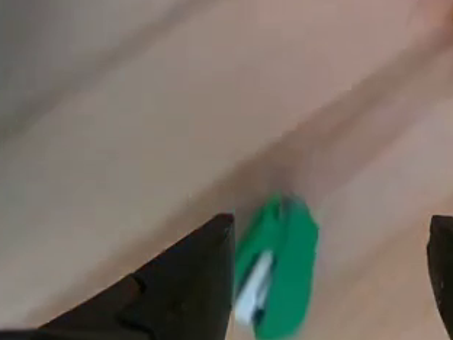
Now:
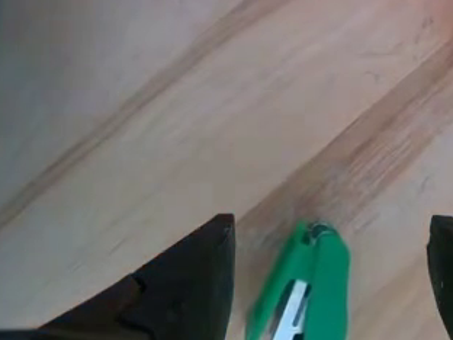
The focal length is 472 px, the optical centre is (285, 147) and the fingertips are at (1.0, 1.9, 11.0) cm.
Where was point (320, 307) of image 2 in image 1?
[284, 282]
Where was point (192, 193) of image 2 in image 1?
[163, 158]
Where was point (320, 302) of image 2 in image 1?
[285, 277]
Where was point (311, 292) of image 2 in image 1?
[277, 266]
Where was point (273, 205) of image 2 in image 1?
[246, 177]
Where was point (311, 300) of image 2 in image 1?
[276, 274]
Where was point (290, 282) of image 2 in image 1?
[256, 255]
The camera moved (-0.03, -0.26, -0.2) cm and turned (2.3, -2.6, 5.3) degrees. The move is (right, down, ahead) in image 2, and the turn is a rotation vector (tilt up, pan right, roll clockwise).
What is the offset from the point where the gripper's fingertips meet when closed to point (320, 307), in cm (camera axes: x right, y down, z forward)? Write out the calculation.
Same point in image 1: (284, 282)
Lens distortion: small
Corrected for the turn = (284, 282) rotated by (-2.3, 2.6, -5.3) degrees = (319, 301)
Disparity in y = 301 - 307 = -6 px, too small to triangulate
Depth by eye ~ 13.2 cm
Right of the camera = (x - centre x) * depth / focal length = (320 - 285) * 13.2 / 472 = 1.0 cm
Down from the camera = (y - centre y) * depth / focal length = (307 - 147) * 13.2 / 472 = 4.5 cm
From the fingertips = (right, down, depth) - fingertips = (1.0, 4.5, 13.2) - (1.0, 1.9, 11.0) = (0.0, 2.6, 2.2) cm
Between the fingers? no
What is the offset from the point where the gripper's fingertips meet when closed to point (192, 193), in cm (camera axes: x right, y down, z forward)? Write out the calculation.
Same point in image 1: (163, 158)
Lens distortion: small
Corrected for the turn = (163, 158) rotated by (-2.3, 2.6, -5.3) degrees = (188, 187)
Disparity in y = 187 - 193 = -6 px, too small to triangulate
Depth by eye ~ 13.9 cm
Right of the camera = (x - centre x) * depth / focal length = (192 - 285) * 13.9 / 472 = -2.7 cm
Down from the camera = (y - centre y) * depth / focal length = (193 - 147) * 13.9 / 472 = 1.4 cm
From the fingertips = (right, down, depth) - fingertips = (-2.7, 1.4, 13.9) - (1.0, 1.9, 11.0) = (-3.7, -0.5, 2.9) cm
Between the fingers? no
